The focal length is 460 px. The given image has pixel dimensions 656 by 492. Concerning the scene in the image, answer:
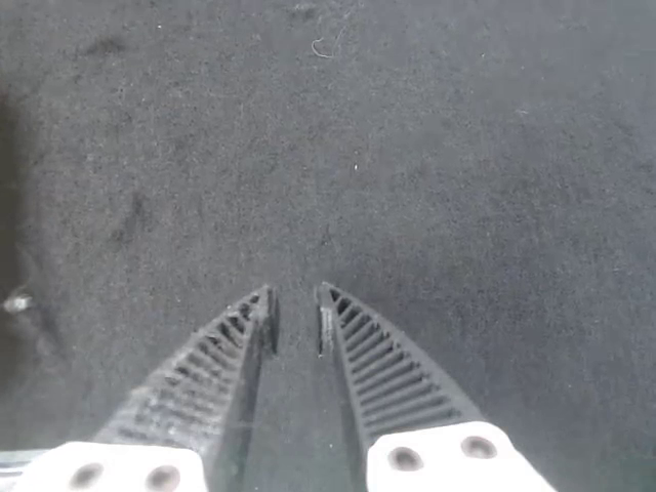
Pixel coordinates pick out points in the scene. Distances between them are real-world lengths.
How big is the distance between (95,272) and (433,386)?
0.435 ft

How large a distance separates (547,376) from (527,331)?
0.058ft

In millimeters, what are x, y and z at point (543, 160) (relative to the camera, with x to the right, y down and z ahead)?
(95, -34, 201)

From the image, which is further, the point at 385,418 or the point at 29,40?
the point at 29,40

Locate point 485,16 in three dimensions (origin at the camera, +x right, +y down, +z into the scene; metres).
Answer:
(0.077, -0.105, 0.221)

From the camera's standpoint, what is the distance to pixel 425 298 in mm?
179

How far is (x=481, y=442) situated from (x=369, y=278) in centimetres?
10.2

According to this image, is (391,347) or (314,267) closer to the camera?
(391,347)

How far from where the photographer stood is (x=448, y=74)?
0.210 meters

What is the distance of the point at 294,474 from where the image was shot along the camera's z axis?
16.1cm

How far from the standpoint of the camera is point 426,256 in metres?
0.184

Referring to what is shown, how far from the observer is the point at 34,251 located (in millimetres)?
173

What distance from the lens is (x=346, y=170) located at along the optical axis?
19.2 centimetres

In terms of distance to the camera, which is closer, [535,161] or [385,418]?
[385,418]

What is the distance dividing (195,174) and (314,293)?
0.222 ft

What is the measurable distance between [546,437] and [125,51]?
0.746 ft

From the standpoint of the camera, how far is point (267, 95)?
7.87 inches

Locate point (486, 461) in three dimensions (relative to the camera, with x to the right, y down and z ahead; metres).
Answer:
(0.027, 0.036, 0.076)

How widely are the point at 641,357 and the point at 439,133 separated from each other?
118 mm

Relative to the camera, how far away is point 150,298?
17.2 centimetres

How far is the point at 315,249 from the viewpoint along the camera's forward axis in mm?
182
